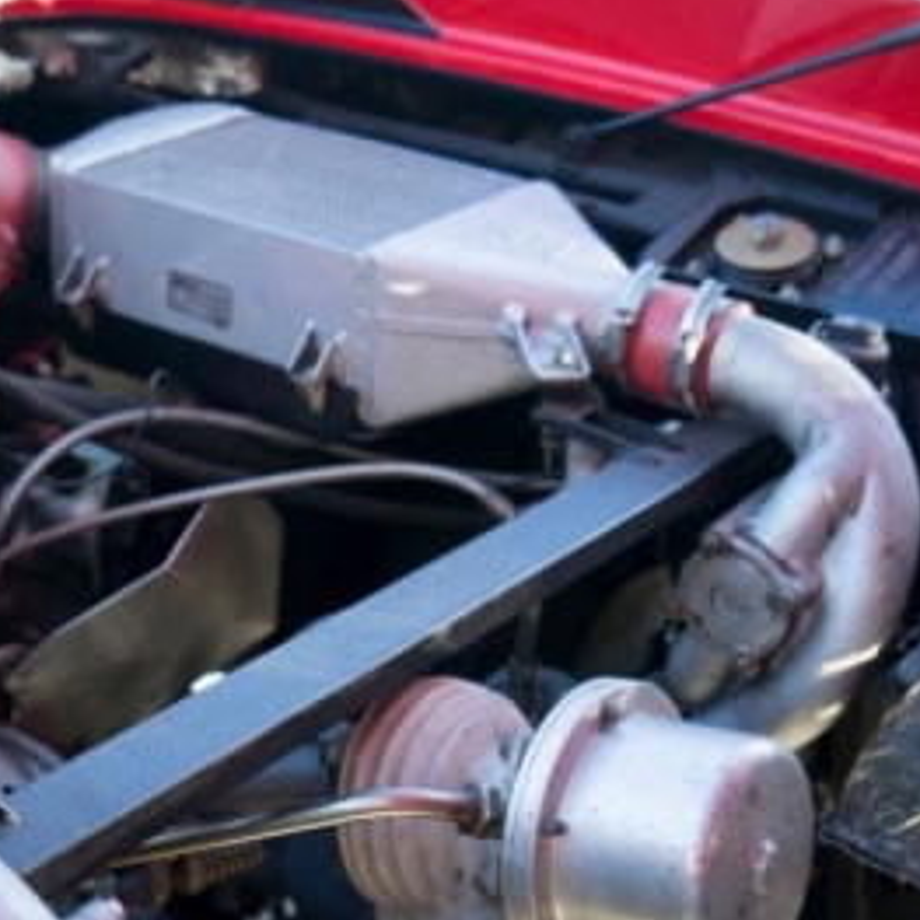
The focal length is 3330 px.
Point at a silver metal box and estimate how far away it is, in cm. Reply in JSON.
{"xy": [316, 253], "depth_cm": 178.8}
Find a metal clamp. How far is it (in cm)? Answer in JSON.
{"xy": [694, 344], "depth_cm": 170.8}
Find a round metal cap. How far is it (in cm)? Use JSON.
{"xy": [652, 841], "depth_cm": 143.0}
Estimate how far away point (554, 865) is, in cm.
145.5
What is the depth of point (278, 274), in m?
1.813
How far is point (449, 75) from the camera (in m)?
2.027
